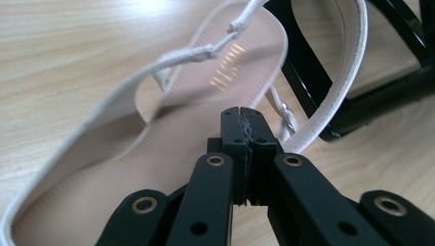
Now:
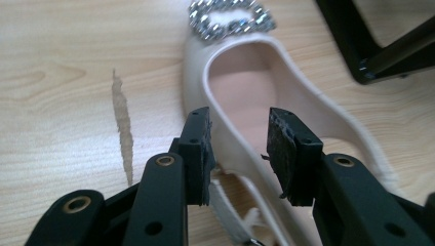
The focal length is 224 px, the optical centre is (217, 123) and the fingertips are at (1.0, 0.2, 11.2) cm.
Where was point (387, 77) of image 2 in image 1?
[353, 130]
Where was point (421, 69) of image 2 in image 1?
[384, 113]
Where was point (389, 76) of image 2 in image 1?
[355, 128]
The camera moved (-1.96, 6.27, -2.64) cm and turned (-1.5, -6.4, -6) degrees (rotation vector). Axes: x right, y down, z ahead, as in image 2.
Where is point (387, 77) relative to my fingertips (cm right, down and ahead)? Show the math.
Match in image 1: (353, 130)
Lens distortion: small
Corrected for the turn = (353, 130) rotated by (1.5, 6.4, 6) degrees = (388, 141)
Shift in y = 141 - 77 = 64 px
Pixels from centre = 141 - 123 = 18 px
Depth = (focal length * move down - pixels from centre * move ahead) / shift = (224 * 6.27 - 18 * (-2.64)) / 64 = (1404.48 - (-47.52)) / 64 = 1452 / 64 = 22.7 cm
Right of the camera ≈ 17.4 cm
Down from the camera ≈ -4.7 cm
Offset = (right, down, depth) - fingertips = (17.4, -4.7, 22.7) - (1.0, 0.2, 11.2) = (16.4, -4.9, 11.5) cm
Between the fingers? no
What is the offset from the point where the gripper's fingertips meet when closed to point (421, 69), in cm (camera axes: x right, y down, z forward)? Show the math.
Match in image 1: (384, 113)
Lens distortion: small
Corrected for the turn = (384, 113) rotated by (1.5, 6.4, 6) degrees = (427, 127)
Shift in y = 127 - 69 = 58 px
Pixels from centre = 127 - 123 = 4 px
Depth = (focal length * move down - pixels from centre * move ahead) / shift = (224 * 6.27 - 4 * (-2.64)) / 58 = (1404.48 - (-10.56)) / 58 = 1415.04 / 58 = 24.4 cm
Right of the camera ≈ 22.5 cm
Down from the camera ≈ -5.9 cm
Offset = (right, down, depth) - fingertips = (22.5, -5.9, 24.4) - (1.0, 0.2, 11.2) = (21.5, -6.1, 13.2) cm
Between the fingers? no
